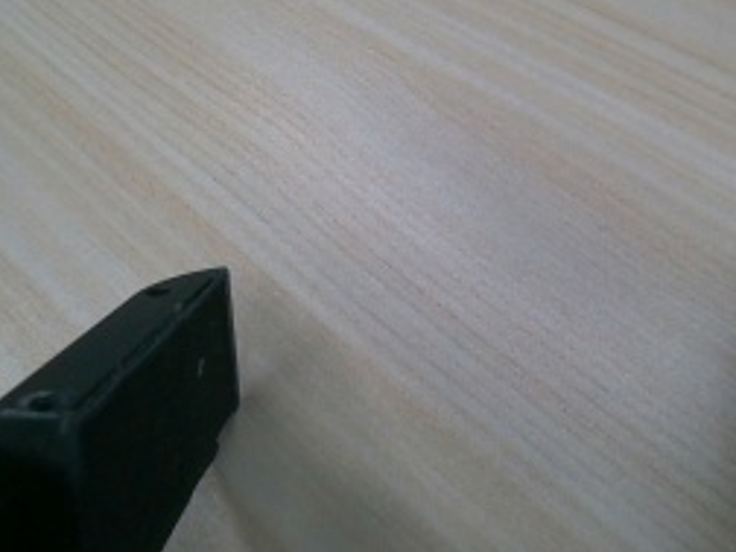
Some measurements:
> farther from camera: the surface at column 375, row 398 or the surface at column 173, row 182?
The surface at column 173, row 182
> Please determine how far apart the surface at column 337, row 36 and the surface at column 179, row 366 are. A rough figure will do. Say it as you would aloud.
Eighty-nine millimetres
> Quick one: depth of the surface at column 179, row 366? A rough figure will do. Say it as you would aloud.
Seventy-four millimetres
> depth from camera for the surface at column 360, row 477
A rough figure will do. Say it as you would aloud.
Ninety-seven millimetres
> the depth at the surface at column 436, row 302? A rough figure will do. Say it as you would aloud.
One hundred seven millimetres
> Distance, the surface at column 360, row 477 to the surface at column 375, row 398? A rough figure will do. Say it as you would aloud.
Twelve millimetres
